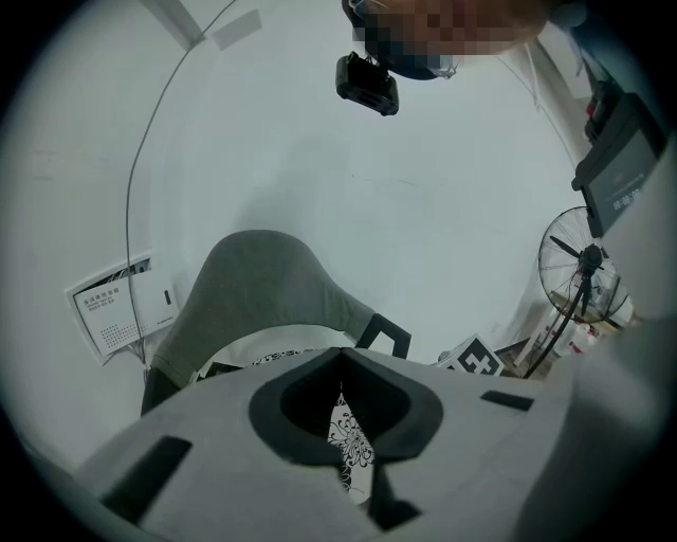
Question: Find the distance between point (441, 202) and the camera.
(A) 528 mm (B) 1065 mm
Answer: A

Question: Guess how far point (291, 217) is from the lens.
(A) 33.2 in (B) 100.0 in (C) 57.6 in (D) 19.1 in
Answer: D

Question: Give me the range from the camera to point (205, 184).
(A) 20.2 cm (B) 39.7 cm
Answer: B

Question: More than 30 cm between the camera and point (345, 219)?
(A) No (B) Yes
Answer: B

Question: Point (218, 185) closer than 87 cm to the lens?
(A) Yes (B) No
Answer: A

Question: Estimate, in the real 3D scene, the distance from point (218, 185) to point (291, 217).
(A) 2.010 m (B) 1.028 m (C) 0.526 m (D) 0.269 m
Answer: D

